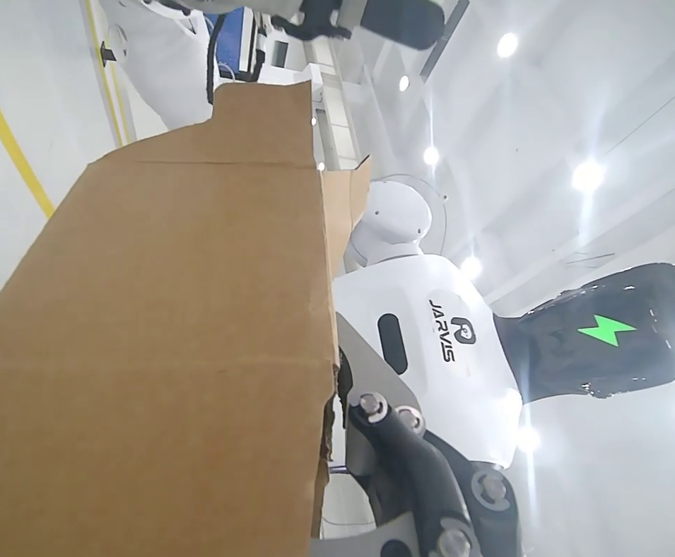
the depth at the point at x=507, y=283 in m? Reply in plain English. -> Maybe 4.5 m.
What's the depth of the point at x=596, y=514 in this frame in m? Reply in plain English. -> 3.3 m from the camera.
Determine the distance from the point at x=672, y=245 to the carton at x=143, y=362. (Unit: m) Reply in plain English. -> It's about 4.8 m.
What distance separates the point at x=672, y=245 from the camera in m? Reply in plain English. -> It's roughly 3.4 m from the lens.
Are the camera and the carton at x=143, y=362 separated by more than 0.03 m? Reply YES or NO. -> YES.
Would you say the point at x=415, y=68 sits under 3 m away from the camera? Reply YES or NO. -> NO.
